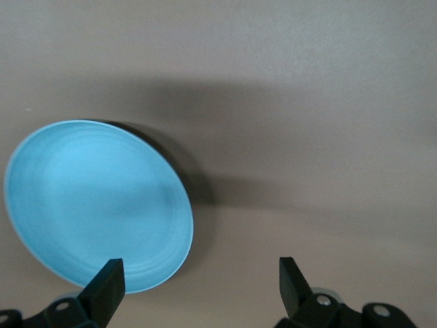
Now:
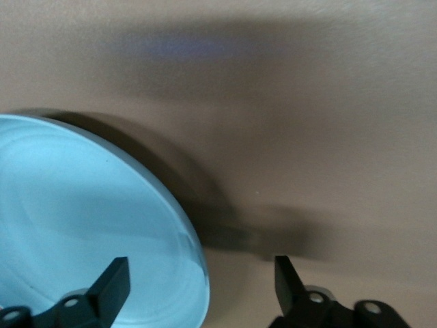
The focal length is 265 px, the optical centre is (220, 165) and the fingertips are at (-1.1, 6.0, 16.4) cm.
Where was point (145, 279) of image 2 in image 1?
[145, 239]
